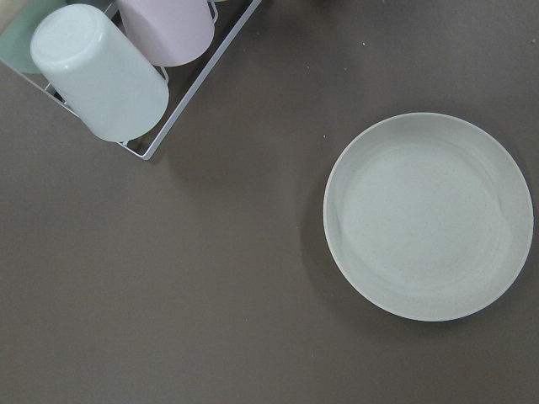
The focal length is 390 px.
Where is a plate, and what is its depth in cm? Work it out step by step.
Position in the image: (429, 215)
Opposite edges: (428, 113), (428, 321)
Apparent size = 321 - 113 = 208 px
Real size ≈ 20.0 cm
Depth = focal length · real size / apparent size = 390 · 20.0 / 208 = 37.5 cm
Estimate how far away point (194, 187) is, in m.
0.404
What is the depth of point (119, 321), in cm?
39.0
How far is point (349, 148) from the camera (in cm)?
38.1
